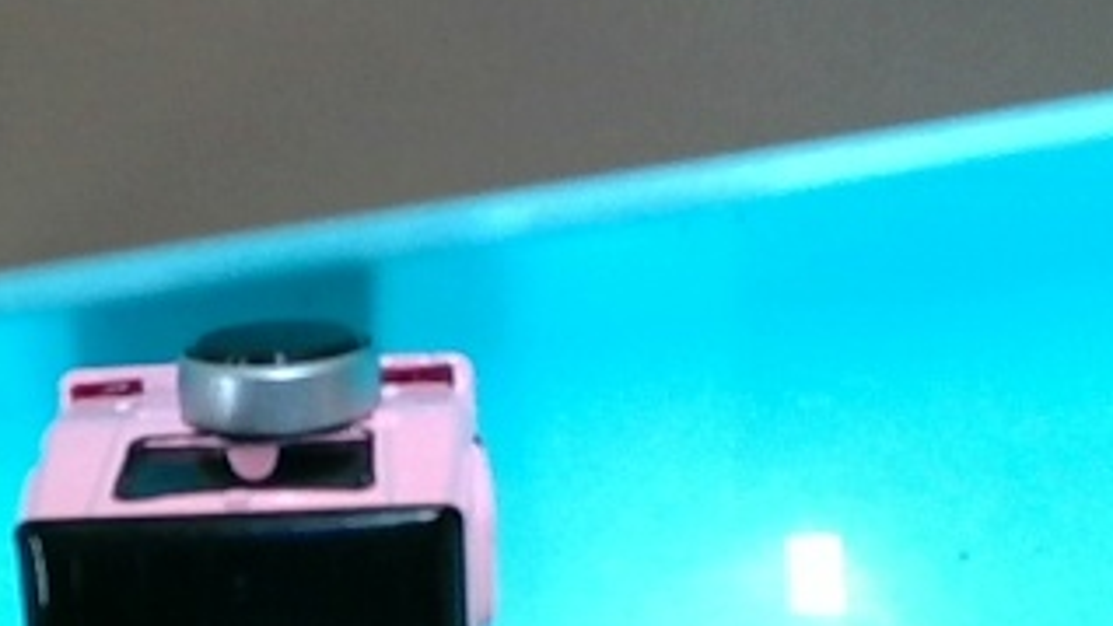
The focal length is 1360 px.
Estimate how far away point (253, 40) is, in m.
0.248
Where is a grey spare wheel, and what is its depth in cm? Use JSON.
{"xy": [274, 375], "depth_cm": 13.9}
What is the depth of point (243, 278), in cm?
24.7
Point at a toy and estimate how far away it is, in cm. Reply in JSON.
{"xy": [260, 561], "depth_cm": 13.2}
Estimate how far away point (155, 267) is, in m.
0.242
